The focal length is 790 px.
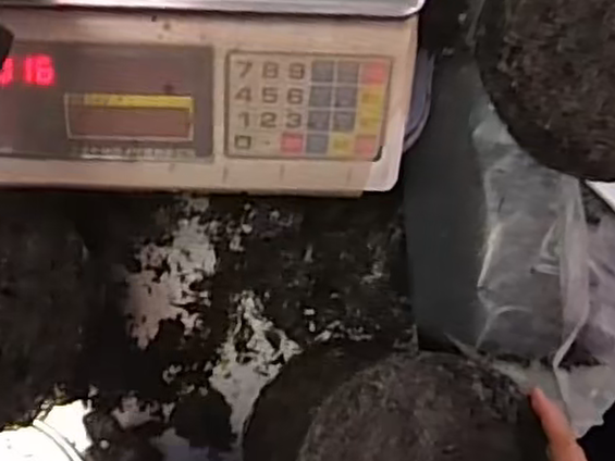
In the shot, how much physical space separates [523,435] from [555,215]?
0.168 metres

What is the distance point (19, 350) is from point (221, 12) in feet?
0.854

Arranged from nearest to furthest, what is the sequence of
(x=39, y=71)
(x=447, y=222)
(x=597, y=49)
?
(x=39, y=71) < (x=597, y=49) < (x=447, y=222)

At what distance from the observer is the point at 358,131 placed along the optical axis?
1.789ft

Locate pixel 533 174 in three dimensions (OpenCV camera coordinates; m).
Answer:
(0.174, -0.041, 0.615)

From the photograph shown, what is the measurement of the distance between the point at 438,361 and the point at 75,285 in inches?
10.31

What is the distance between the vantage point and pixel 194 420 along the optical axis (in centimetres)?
71.2

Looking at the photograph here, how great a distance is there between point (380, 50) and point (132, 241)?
0.318m

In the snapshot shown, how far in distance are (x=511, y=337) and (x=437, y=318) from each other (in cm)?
7.7

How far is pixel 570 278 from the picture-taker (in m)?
0.603

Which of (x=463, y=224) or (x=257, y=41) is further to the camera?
(x=463, y=224)

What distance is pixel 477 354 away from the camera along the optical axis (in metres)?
0.620

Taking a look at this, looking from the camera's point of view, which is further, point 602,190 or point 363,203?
point 363,203

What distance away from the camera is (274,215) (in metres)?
0.720

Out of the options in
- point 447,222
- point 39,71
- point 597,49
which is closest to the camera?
point 39,71

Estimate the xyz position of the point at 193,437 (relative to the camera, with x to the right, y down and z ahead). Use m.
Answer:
(-0.106, 0.193, 0.710)

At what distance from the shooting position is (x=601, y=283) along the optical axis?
61.2 centimetres

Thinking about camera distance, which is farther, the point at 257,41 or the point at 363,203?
the point at 363,203

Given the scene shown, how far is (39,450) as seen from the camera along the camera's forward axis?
0.694m

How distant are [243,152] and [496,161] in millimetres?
208

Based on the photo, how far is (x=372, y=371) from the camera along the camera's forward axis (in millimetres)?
539

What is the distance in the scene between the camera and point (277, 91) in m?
0.527

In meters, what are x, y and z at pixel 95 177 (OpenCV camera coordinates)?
(-0.147, -0.035, 0.544)
